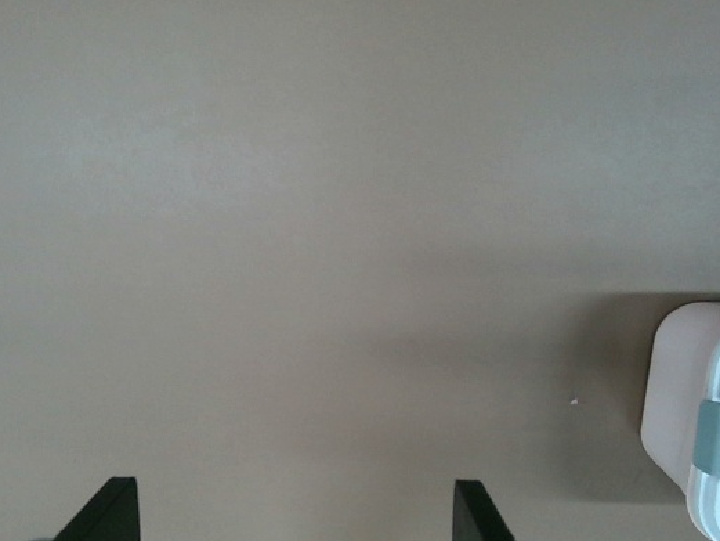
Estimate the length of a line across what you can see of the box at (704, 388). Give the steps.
Real span ≈ 22.4 cm
Edge pixels: (704, 303), (704, 533)
Span in the image = 533 - 303 = 230 px
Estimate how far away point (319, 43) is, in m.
0.553
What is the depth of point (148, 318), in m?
0.612
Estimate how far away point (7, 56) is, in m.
0.560
